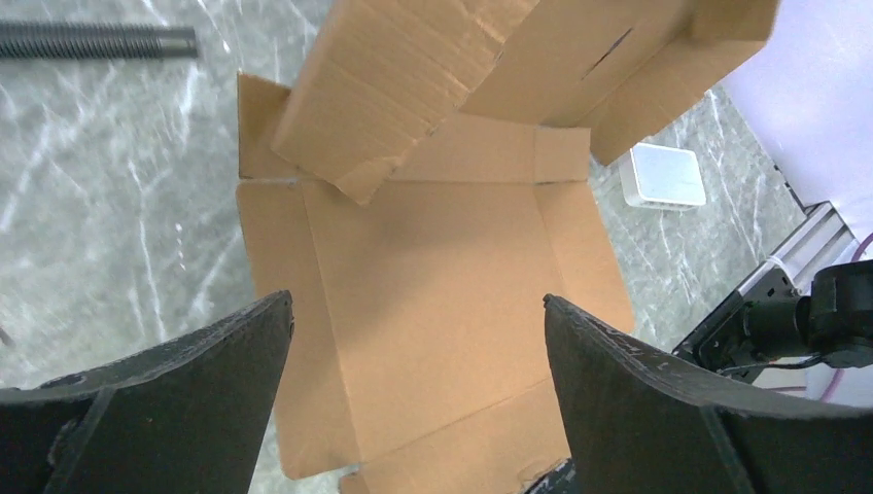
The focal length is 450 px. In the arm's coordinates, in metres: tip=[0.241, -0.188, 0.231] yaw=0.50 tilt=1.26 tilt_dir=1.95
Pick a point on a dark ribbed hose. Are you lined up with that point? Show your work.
Dark ribbed hose: at (31, 40)
Going straight down, the gripper lands at: (340, 353)
Offset right in the image ≈ -0.228 m
Offset up in the image ≈ 0.206 m
Image right, in the arm's axes = (cos(yaw), sin(yaw)) = (cos(0.50), sin(0.50)) = (0.878, 0.479)
Image up, in the arm's axes = (-sin(yaw), cos(yaw)) = (-0.479, 0.878)
Move = offset right × image right + offset up × image up = -0.228 × (0.878, 0.479) + 0.206 × (-0.479, 0.878) = (-0.299, 0.072) m
Goal = tip + move = (0.241, -0.188) + (-0.299, 0.072) = (-0.058, -0.116) m
Distance to move = √((-0.299)² + 0.072²) = 0.308 m
Lined up (within 0.02 m)? 0.308 ≥ 0.02, so no
